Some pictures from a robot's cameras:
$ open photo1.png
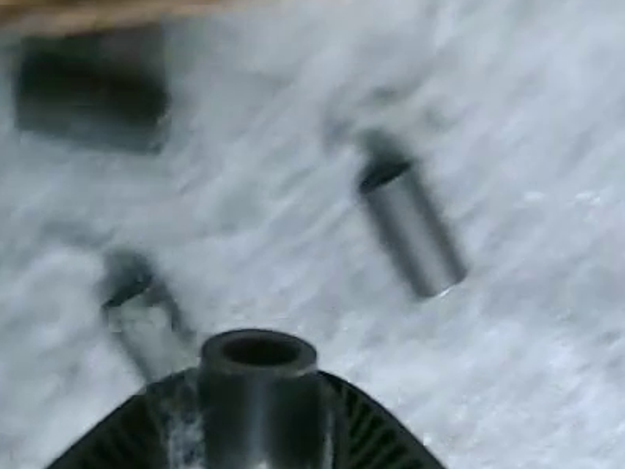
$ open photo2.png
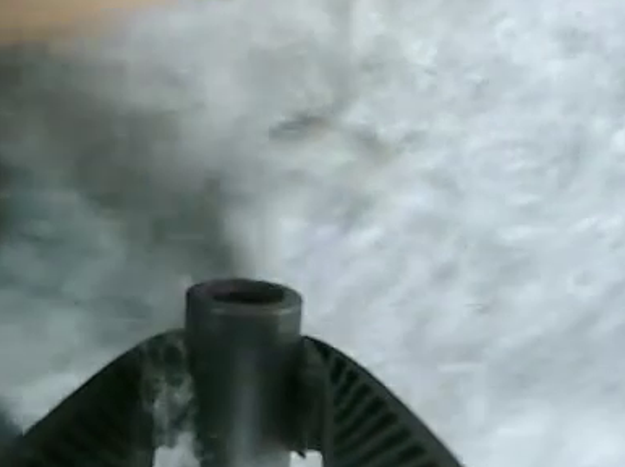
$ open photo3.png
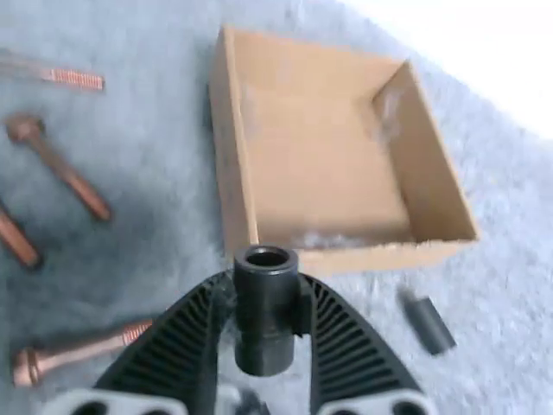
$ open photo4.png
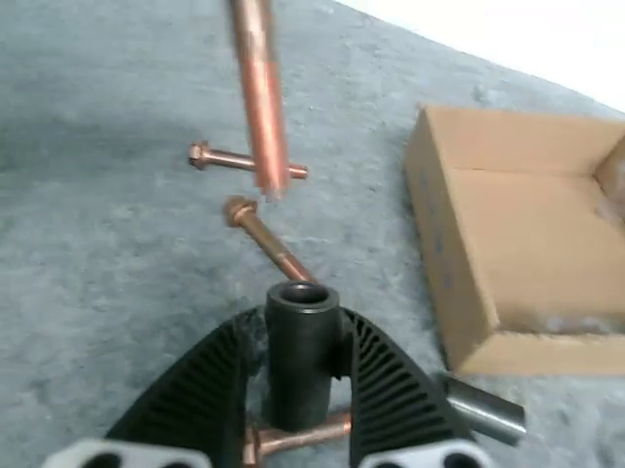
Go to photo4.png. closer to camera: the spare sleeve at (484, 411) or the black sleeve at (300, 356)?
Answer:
black sleeve
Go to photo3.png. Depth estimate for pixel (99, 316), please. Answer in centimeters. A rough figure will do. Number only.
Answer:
20
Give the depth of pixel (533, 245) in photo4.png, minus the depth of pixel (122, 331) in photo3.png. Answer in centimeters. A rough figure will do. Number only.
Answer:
8
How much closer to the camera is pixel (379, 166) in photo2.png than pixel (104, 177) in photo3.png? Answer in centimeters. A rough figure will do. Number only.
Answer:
9
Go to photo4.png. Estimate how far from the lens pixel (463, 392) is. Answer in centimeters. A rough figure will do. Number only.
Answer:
20
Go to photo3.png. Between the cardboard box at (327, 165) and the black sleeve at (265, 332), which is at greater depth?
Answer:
cardboard box
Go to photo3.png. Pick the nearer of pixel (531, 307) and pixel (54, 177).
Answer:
pixel (54, 177)
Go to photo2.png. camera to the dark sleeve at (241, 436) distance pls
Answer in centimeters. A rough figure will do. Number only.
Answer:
11
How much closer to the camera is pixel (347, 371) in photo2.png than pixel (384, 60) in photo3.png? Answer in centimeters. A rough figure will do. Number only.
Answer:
18
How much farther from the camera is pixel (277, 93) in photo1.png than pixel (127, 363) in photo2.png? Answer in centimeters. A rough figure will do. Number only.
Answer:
7
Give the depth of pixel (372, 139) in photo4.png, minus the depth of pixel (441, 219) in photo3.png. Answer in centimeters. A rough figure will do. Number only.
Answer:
5
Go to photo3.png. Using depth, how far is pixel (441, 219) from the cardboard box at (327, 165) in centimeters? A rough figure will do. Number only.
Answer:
9
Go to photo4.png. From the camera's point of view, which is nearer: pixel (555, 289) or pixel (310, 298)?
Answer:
pixel (310, 298)
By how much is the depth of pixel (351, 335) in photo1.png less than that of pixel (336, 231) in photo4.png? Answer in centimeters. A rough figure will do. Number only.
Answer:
6
